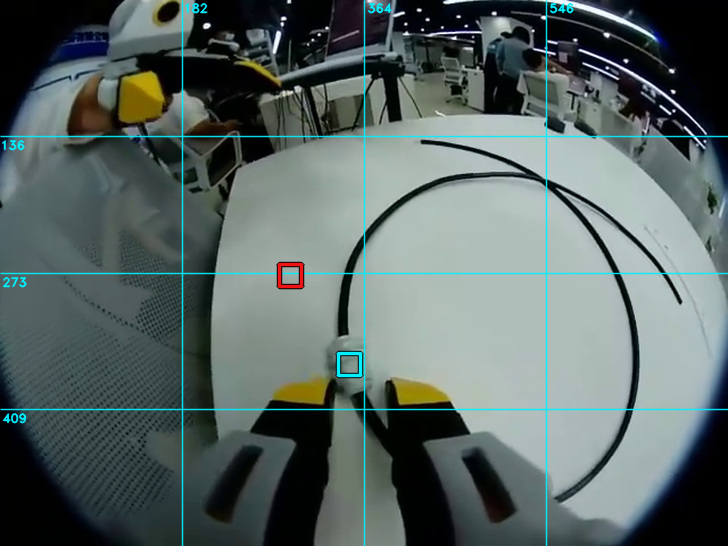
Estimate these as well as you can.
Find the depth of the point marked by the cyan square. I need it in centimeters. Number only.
12.0
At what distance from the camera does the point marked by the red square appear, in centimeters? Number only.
18.6
